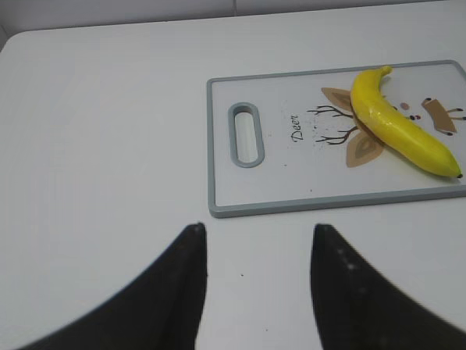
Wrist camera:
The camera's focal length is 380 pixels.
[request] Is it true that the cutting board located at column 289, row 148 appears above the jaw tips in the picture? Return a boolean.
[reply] True
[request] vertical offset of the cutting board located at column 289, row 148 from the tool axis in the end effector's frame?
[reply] 8.7 centimetres down
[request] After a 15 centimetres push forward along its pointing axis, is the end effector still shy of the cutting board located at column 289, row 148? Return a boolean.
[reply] True
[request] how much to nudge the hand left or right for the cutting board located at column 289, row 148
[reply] 4.0 centimetres right
